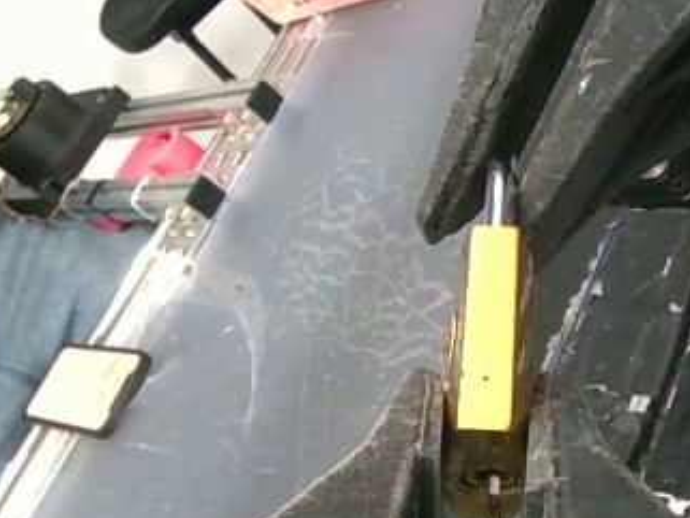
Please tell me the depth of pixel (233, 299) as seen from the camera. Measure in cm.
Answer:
about 75.8 centimetres
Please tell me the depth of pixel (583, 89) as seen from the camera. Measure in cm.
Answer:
about 13.2 centimetres
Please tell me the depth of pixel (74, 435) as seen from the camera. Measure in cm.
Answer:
about 80.5 centimetres
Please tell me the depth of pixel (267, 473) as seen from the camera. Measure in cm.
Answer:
about 60.7 centimetres
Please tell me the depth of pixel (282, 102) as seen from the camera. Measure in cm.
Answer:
about 89.9 centimetres
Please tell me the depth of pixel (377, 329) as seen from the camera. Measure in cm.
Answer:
about 60.9 centimetres
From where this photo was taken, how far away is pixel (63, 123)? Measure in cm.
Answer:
about 108.1 centimetres
